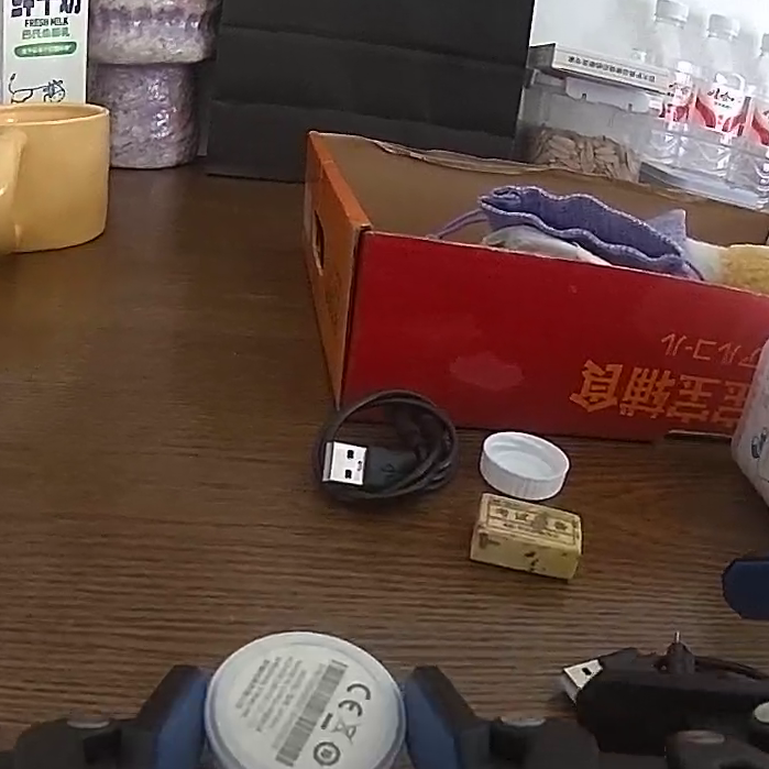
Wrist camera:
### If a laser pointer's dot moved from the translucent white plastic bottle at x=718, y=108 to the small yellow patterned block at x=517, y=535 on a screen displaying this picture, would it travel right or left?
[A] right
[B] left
B

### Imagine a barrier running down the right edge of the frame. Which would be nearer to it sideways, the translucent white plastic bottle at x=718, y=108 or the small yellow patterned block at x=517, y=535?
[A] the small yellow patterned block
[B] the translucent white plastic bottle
B

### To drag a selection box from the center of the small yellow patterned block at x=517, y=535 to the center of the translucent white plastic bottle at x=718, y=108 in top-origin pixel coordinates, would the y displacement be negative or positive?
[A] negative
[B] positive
A

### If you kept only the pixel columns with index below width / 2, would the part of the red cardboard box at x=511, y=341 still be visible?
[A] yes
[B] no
B

